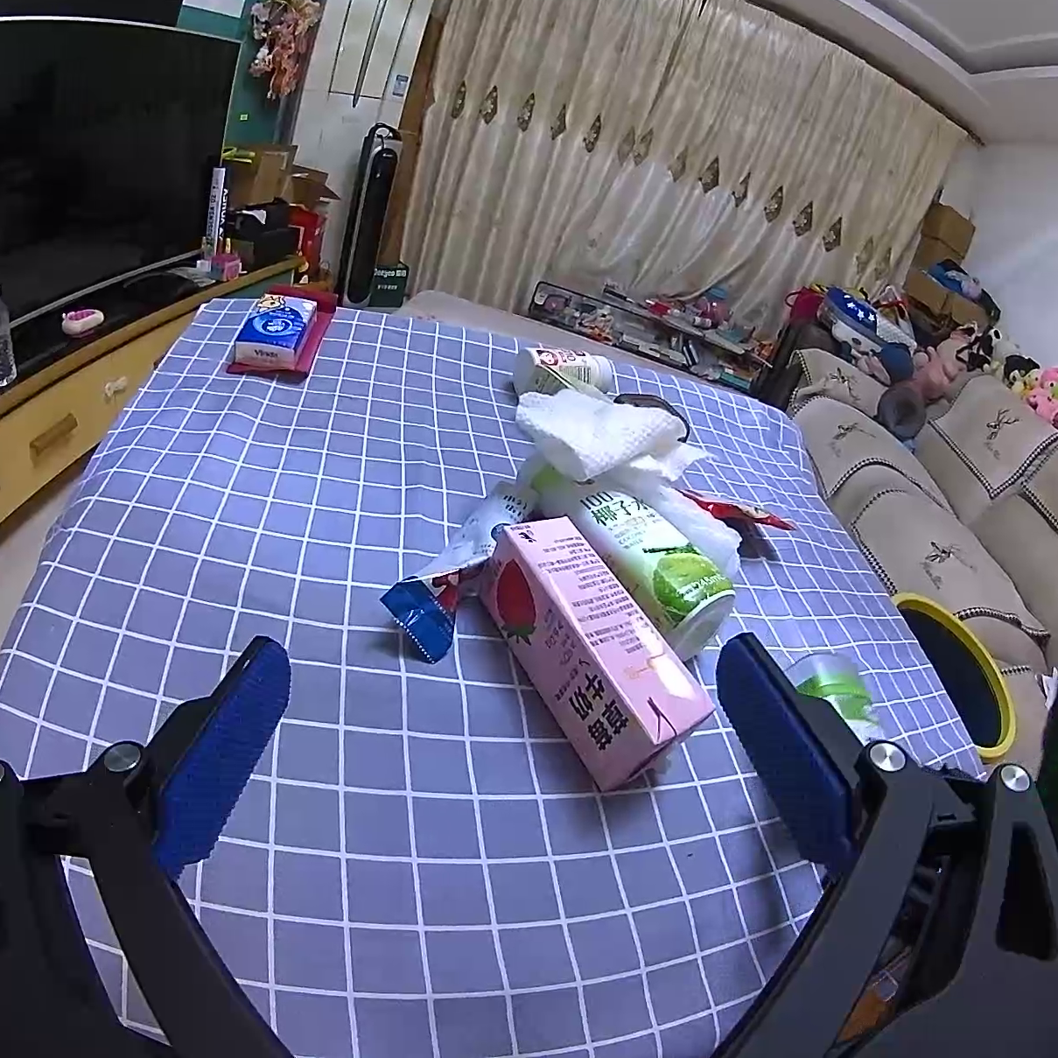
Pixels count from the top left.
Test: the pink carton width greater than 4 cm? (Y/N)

Y.

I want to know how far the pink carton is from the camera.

19.8 cm.

